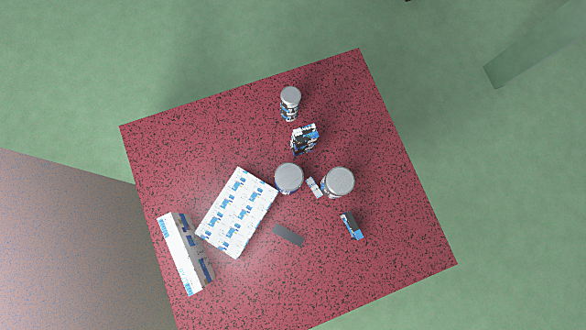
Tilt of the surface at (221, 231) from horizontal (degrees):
0
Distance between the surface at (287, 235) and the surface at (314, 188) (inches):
5.8
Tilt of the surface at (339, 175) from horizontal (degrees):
0
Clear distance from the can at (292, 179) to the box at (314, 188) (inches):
0.6
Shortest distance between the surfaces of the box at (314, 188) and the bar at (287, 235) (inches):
4.5
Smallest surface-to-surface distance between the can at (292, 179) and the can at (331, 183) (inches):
2.2
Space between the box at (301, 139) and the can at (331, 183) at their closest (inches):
3.2
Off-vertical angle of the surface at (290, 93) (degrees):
90
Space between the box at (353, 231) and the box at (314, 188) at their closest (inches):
2.9
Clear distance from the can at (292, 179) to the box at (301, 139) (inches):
1.5
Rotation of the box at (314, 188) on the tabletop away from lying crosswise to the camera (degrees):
57
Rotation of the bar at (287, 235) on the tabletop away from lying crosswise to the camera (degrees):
27
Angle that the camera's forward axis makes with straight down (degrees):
12
